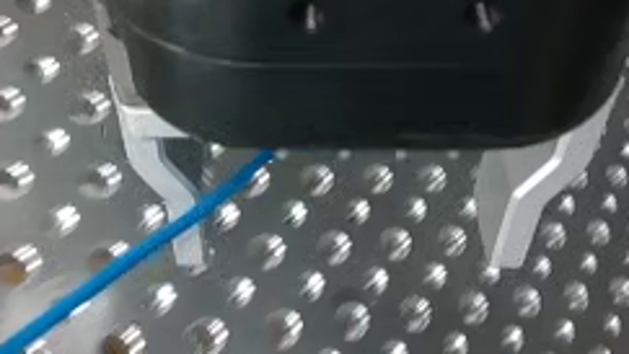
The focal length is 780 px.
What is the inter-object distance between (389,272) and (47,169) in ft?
0.301

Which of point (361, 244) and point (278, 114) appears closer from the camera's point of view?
point (278, 114)

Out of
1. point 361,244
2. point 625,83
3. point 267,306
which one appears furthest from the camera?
point 625,83

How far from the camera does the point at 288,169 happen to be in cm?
21.2

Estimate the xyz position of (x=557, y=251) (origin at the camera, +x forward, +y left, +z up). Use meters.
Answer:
(0.245, -0.075, -0.023)

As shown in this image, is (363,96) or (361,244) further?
(361,244)

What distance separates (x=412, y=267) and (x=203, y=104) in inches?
5.38

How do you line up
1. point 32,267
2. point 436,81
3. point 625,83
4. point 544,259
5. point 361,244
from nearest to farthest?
1. point 436,81
2. point 32,267
3. point 361,244
4. point 544,259
5. point 625,83

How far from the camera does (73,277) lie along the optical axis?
6.72 inches

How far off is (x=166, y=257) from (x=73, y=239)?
0.071ft

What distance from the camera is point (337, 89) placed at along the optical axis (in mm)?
87

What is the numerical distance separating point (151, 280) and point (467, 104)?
11.0 cm

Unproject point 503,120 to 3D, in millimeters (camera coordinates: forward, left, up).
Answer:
(92, -22, 7)

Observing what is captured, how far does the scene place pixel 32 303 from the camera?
0.164 metres

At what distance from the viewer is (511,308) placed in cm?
22.6

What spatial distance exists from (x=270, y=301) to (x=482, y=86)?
0.115 m

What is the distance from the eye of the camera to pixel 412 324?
207 millimetres

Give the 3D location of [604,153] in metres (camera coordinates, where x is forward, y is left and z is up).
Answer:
(0.279, -0.101, 0.008)

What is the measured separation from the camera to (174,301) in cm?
17.9

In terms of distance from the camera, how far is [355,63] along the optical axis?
0.274 feet

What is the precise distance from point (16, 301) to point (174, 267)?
36 mm

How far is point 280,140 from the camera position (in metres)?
0.094

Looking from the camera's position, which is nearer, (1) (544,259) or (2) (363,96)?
(2) (363,96)
